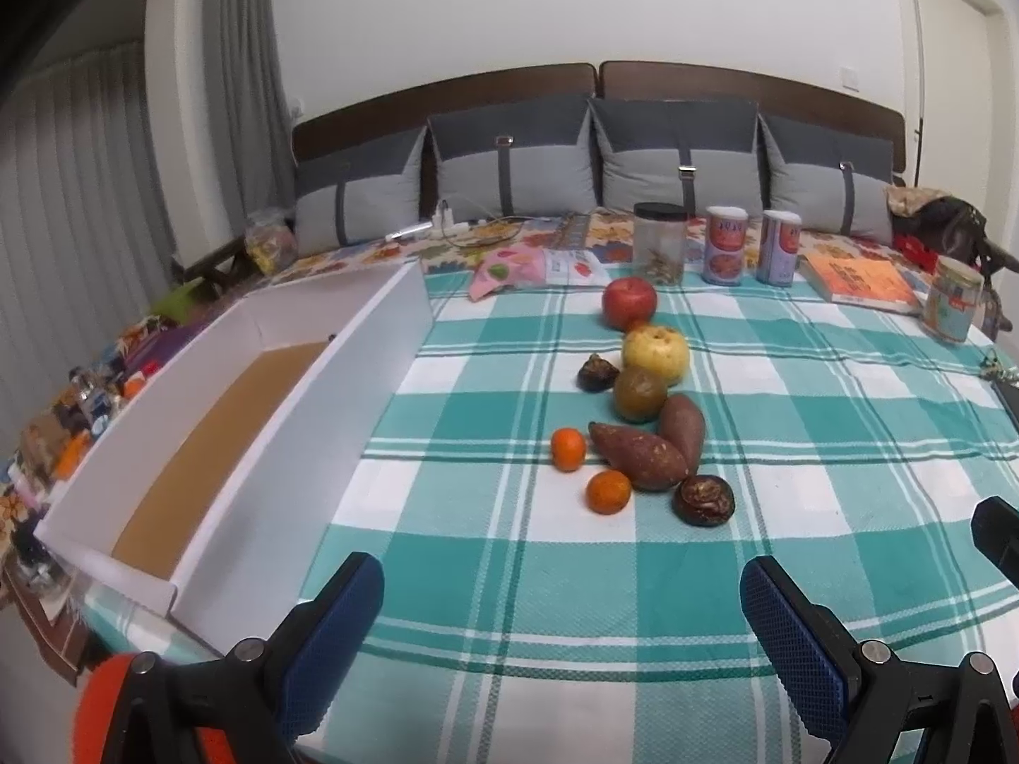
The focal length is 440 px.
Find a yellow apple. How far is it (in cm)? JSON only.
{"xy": [653, 347], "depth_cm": 39.4}
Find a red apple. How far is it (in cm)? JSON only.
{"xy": [629, 302], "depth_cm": 48.6}
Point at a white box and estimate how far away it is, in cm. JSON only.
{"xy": [233, 585], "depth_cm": 19.7}
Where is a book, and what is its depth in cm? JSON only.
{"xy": [865, 283], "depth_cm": 57.5}
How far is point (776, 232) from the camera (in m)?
0.564
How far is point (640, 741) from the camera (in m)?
0.187
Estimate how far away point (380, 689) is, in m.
0.214
